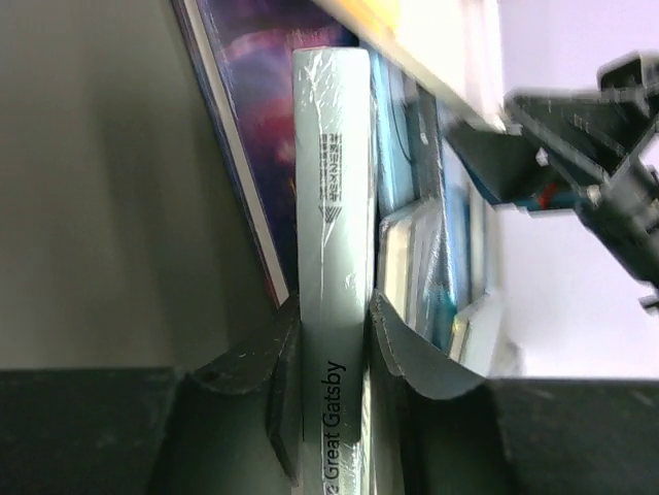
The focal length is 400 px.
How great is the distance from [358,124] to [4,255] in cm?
12.2

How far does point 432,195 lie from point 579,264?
0.557 metres

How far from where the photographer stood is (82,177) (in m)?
0.150

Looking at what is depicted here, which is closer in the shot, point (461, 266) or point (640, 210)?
point (640, 210)

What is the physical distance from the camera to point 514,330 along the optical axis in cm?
81.3

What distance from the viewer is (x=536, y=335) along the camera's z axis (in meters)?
0.791

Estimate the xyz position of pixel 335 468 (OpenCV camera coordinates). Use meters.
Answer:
(0.000, 0.066, 0.120)

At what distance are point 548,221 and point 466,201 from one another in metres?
0.421

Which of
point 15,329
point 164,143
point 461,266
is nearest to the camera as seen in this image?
point 15,329

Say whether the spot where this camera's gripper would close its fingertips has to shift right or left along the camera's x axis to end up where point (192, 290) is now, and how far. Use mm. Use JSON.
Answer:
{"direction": "left", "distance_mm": 68}

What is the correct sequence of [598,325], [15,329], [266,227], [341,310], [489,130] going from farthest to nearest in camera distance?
[598,325] → [489,130] → [266,227] → [15,329] → [341,310]

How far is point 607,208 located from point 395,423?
307 millimetres

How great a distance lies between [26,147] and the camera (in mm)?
136

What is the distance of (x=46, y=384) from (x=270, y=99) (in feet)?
0.652

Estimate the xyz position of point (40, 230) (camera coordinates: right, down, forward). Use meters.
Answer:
(-0.102, -0.006, 0.138)

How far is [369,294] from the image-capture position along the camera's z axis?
12.3 centimetres

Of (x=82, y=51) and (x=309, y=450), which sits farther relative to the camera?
(x=82, y=51)

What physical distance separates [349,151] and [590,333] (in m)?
0.814

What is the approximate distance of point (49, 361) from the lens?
140 millimetres

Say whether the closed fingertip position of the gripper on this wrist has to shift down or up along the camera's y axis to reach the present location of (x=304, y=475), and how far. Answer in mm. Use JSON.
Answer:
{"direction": "down", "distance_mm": 50}

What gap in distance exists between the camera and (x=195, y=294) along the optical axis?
190 mm

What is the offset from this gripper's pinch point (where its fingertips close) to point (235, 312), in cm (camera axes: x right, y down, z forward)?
(-5.3, 1.5, 6.0)

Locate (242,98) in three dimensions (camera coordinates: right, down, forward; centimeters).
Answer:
(-4.5, -7.3, 19.7)

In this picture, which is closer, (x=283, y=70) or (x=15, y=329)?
(x=15, y=329)

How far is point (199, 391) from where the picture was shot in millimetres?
41

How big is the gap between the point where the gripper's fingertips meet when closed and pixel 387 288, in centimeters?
7.7

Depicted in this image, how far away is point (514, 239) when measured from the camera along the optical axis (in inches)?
31.32
